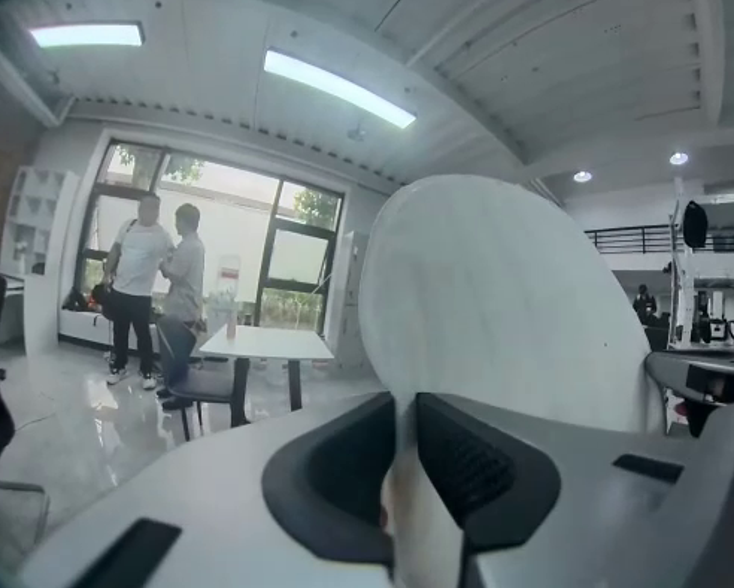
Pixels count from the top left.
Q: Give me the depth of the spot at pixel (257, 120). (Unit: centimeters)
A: 229.5 centimeters
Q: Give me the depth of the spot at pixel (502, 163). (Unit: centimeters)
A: 226.6 centimeters
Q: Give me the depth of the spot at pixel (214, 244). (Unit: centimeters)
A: 291.3 centimeters
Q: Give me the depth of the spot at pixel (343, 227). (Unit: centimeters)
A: 346.8 centimeters
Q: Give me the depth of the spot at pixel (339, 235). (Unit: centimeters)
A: 355.4 centimeters
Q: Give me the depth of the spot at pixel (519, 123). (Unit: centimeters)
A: 160.8 centimeters
